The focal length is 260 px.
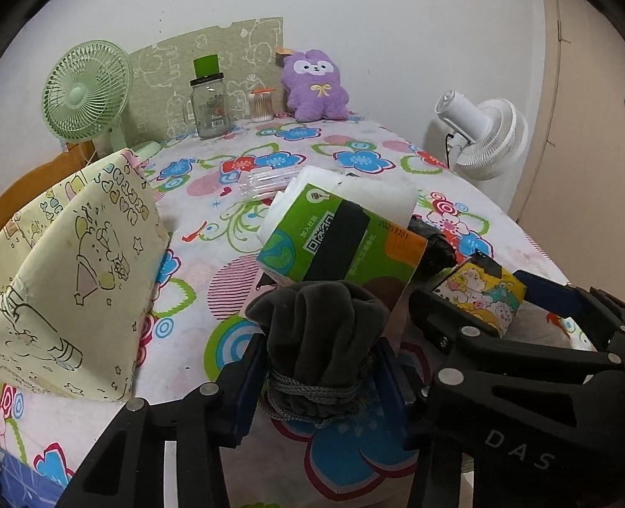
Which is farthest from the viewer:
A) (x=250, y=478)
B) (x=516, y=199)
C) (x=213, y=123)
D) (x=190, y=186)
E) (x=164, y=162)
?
(x=516, y=199)

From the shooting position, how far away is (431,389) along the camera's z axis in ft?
0.188

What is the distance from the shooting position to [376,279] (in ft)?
0.382

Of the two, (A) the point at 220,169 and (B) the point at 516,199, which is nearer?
(A) the point at 220,169

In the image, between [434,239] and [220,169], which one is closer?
[434,239]

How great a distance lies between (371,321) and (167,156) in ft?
1.695

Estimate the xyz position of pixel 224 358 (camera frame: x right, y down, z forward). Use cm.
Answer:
(-5.0, 5.8, 13.1)

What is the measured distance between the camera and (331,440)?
9.6 centimetres

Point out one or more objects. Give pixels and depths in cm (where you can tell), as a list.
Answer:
- clear plastic tube [264, 180]
- flowered tablecloth [356, 158]: 33.2 cm
- green fan [84, 94]
- green tissue pack [331, 241]: 12.5 cm
- pale yellow fabric box [71, 266]
- white fan [486, 136]: 54.0 cm

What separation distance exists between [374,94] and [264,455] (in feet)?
2.614

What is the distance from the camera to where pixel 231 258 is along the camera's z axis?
0.194 meters

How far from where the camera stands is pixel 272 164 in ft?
1.067

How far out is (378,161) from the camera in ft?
1.054

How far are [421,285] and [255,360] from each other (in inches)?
4.73

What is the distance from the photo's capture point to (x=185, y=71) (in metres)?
0.466

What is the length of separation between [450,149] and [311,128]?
430 mm

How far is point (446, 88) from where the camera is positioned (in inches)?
24.96

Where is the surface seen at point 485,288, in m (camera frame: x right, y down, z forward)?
(0.103, 0.019, 0.128)
